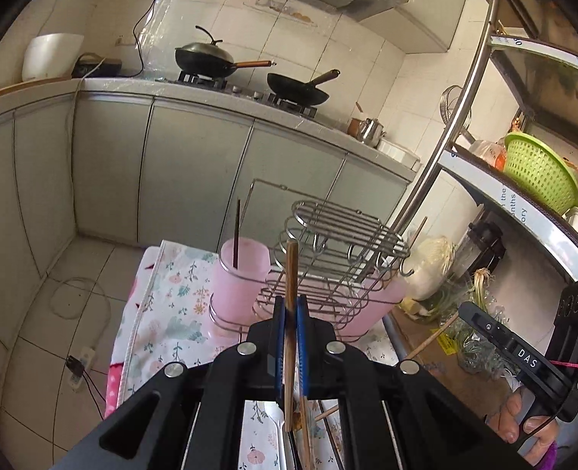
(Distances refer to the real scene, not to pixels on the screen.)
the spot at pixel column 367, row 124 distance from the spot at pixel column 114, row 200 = 127.8 centimeters
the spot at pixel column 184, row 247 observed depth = 42.2 centimeters
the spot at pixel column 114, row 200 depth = 81.5 centimeters
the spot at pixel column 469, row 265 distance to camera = 53.2 centimeters
